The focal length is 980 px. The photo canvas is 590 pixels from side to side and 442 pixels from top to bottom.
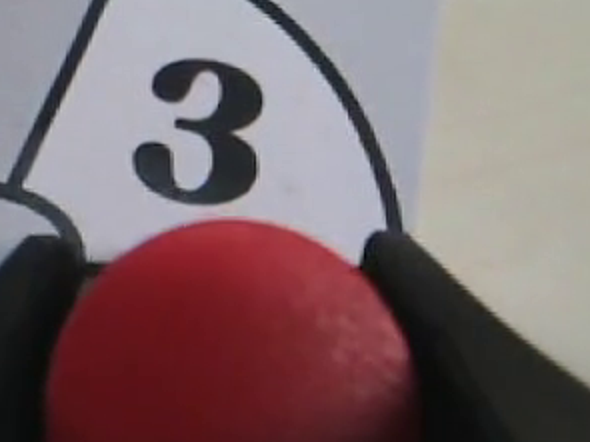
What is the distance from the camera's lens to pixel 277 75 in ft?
0.50

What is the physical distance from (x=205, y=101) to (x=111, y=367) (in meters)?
0.06

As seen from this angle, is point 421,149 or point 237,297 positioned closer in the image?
point 237,297

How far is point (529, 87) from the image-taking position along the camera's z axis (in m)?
0.16

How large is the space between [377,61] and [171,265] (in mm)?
70

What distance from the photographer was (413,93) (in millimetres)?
156

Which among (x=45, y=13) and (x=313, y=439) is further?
(x=45, y=13)

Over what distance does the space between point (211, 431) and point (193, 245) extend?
1.7 centimetres

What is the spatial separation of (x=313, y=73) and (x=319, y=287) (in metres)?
0.06

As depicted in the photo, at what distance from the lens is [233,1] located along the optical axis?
0.15 metres

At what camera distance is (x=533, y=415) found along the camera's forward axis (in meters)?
0.08

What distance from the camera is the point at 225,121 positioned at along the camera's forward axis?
150 mm

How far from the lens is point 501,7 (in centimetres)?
16.0

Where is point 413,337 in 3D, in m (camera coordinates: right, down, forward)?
(0.011, 0.011, 0.100)

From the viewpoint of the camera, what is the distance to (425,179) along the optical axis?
6.09 inches

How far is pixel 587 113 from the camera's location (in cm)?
16.1

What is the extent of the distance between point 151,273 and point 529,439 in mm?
38

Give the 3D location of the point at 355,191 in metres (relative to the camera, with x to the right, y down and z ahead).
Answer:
(0.009, -0.005, 0.153)

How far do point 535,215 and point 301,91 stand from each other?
1.57 inches

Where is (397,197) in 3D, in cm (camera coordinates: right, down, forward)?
(1.5, -0.4, 15.4)
